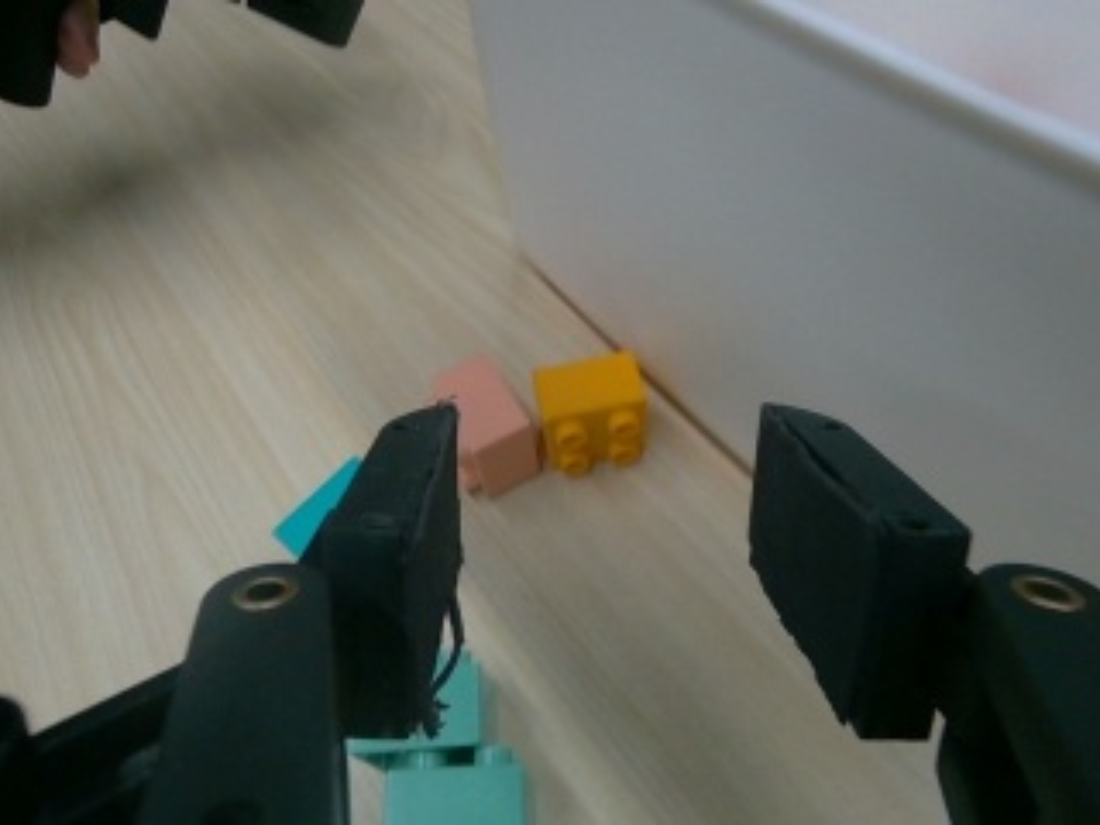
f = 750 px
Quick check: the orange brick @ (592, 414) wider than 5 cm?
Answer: no
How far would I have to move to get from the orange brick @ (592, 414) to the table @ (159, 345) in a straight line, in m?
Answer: Straight line: 0.179 m.
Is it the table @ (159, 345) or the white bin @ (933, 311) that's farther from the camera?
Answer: I'd go with the table.
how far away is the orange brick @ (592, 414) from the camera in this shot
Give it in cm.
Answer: Roughly 21.9 cm.
